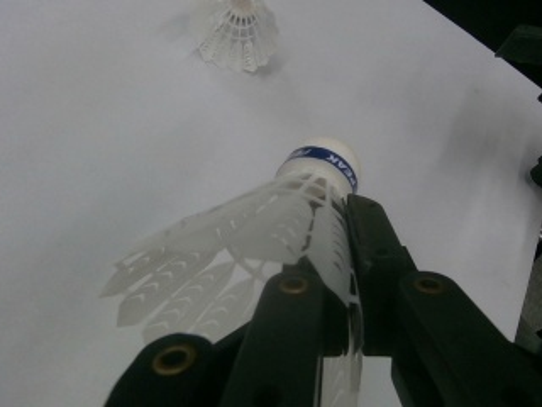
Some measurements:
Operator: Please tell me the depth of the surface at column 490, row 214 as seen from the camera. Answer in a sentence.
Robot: The estimated depth of the surface at column 490, row 214 from the camera is 295 millimeters.
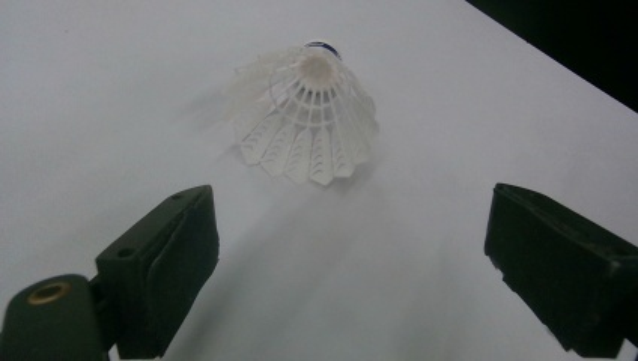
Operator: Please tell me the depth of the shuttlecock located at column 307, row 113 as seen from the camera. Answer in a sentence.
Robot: The estimated depth of the shuttlecock located at column 307, row 113 from the camera is 174 millimeters.
